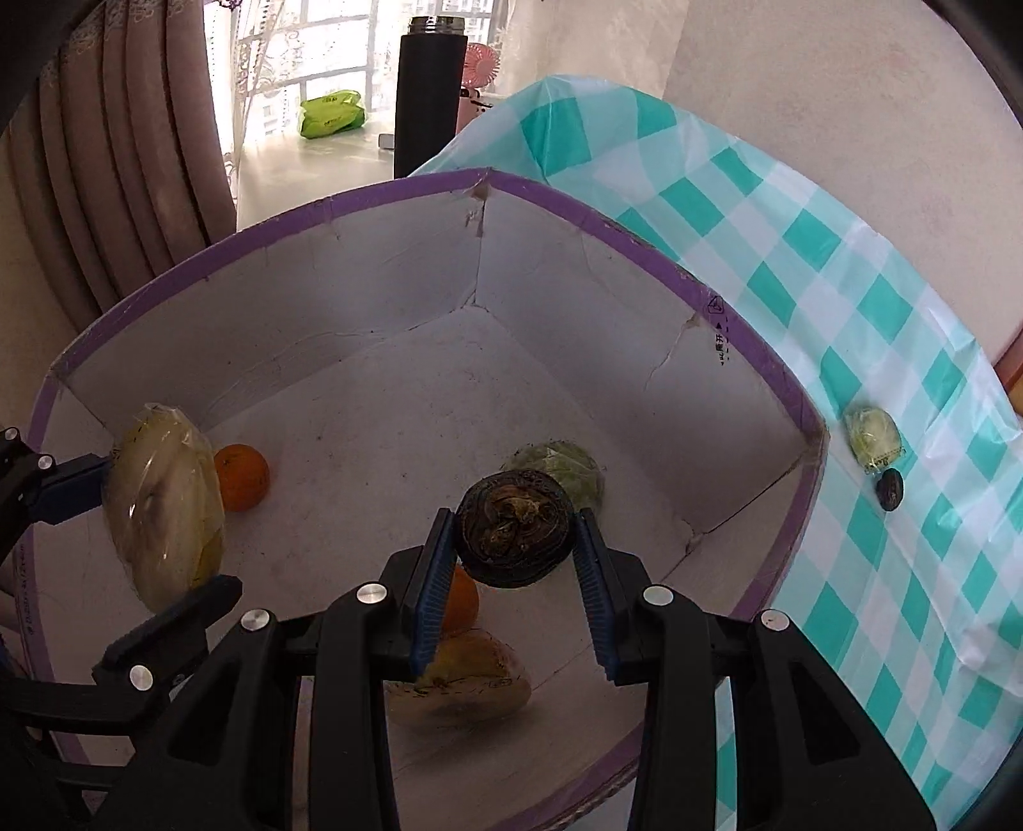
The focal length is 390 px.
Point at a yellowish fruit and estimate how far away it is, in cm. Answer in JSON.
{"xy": [461, 678], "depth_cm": 11.4}
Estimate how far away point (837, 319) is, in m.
0.300
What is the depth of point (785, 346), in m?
0.288
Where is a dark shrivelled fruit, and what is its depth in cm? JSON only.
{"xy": [515, 528], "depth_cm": 10.8}
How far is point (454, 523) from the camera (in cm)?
11.5
